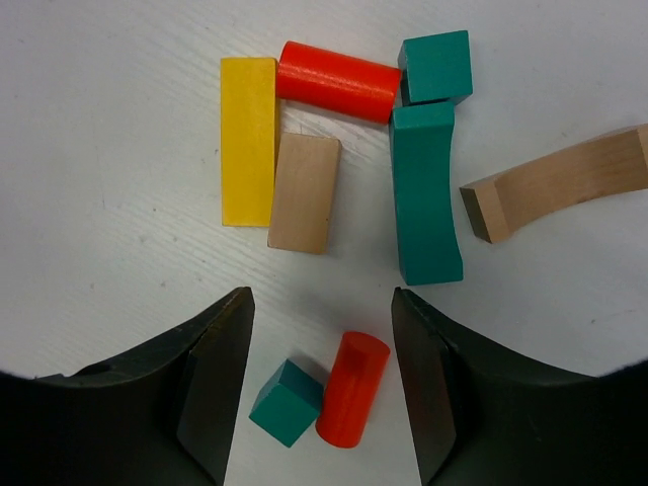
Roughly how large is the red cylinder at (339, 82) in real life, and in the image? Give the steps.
Real span ~ 4.9 cm
Opposite edges: (279, 67), (395, 97)
Apparent span = sqrt((395 - 279)**2 + (97 - 67)**2) = 120 px
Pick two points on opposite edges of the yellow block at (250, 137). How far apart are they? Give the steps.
Real span ~ 7.4 cm
Opposite edges: (250, 58), (250, 226)
Apparent span = 226 - 58 = 168 px
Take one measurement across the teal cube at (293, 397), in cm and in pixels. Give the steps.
Real span ~ 3.2 cm
Opposite edges: (267, 432), (309, 376)
Apparent span = sqrt((309 - 267)**2 + (432 - 376)**2) = 70 px
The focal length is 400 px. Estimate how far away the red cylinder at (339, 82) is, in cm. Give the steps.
Depth = focal length * real span / apparent span = 400 * 4.9 / 120 = 16.3 cm
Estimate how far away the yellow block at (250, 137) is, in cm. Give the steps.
Depth = focal length * real span / apparent span = 400 * 7.4 / 168 = 17.6 cm
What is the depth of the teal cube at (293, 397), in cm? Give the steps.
Depth = focal length * real span / apparent span = 400 * 3.2 / 70 = 18.3 cm
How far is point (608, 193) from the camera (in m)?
0.170
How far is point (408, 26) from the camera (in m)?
0.177
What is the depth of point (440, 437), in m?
0.086
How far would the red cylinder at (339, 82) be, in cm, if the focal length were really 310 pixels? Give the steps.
Depth = focal length * real span / apparent span = 310 * 4.9 / 120 = 12.7 cm
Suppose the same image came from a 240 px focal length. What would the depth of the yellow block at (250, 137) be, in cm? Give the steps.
Depth = focal length * real span / apparent span = 240 * 7.4 / 168 = 10.6 cm
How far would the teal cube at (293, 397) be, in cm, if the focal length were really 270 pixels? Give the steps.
Depth = focal length * real span / apparent span = 270 * 3.2 / 70 = 12.3 cm
